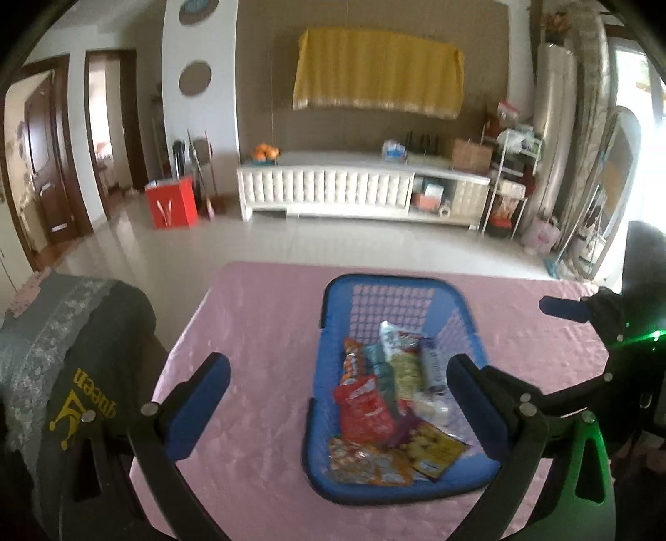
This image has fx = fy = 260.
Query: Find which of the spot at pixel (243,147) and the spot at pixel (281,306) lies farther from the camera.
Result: In terms of distance to the camera, between the spot at pixel (243,147) and the spot at pixel (281,306) the larger belongs to the spot at pixel (243,147).
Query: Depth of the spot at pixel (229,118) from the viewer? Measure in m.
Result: The distance from the camera to the spot at pixel (229,118) is 1.48 m.
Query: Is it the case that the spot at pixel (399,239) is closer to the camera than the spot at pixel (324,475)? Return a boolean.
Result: false
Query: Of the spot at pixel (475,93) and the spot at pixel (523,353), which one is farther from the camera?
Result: Of the spot at pixel (523,353) and the spot at pixel (475,93), the camera is farther from the spot at pixel (475,93).
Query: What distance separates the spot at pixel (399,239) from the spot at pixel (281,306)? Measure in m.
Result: A string stretched from the spot at pixel (399,239) to the spot at pixel (281,306) would measure 1.20 m.
